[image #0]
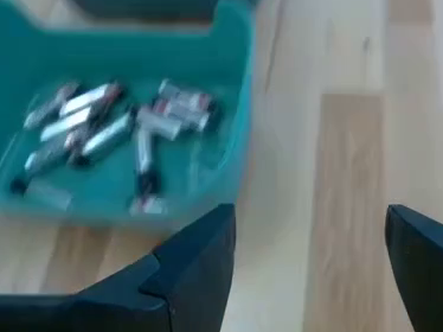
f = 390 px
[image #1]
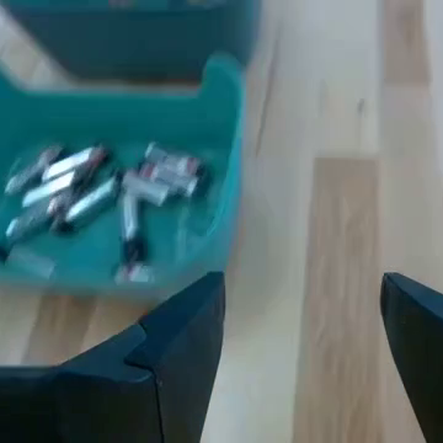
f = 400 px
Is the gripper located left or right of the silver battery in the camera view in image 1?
right
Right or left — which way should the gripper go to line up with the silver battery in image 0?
left
